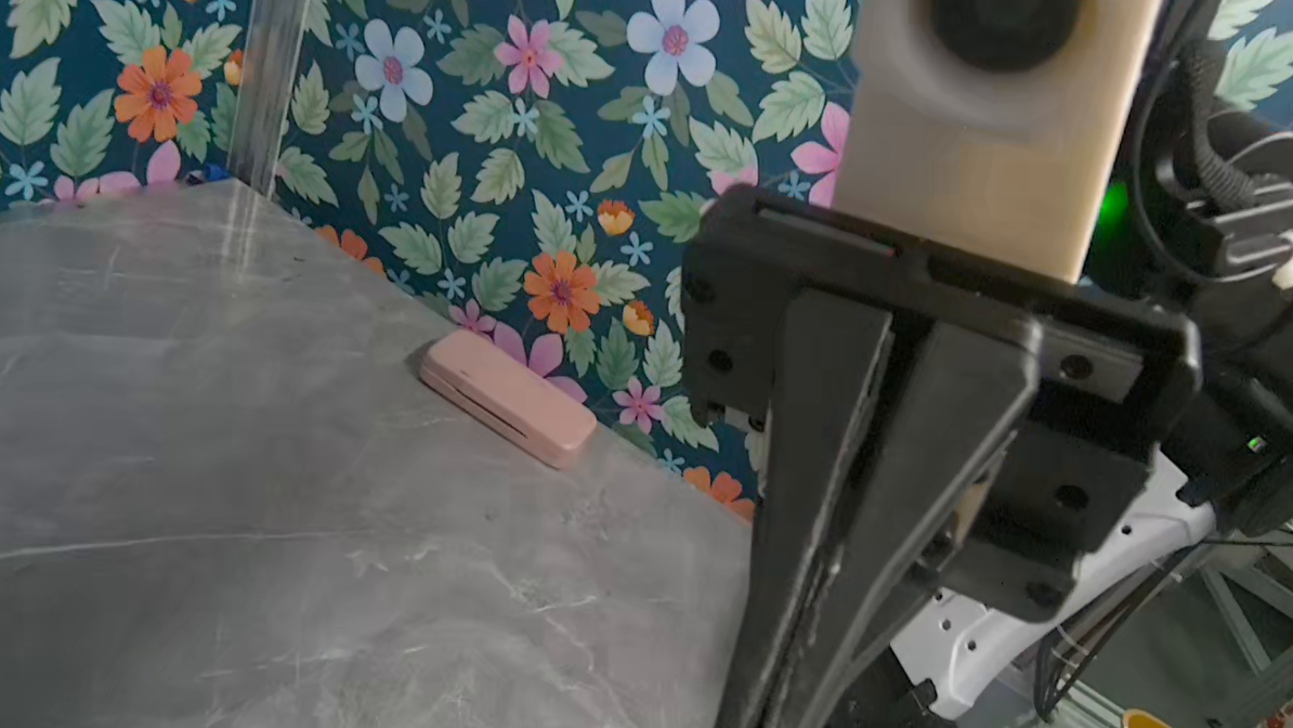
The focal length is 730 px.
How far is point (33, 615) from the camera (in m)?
0.387
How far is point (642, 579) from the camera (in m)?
0.626
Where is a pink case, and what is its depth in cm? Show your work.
Pixel: (506, 399)
Edge pixels: (431, 344), (582, 448)
Size in the image = sqrt((582 - 431)**2 + (448 - 344)**2) = 183 px
Real size ~ 16.7 cm
Depth = focal length * real size / size in the image = 730 * 16.7 / 183 = 66.6 cm
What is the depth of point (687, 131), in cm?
69.5
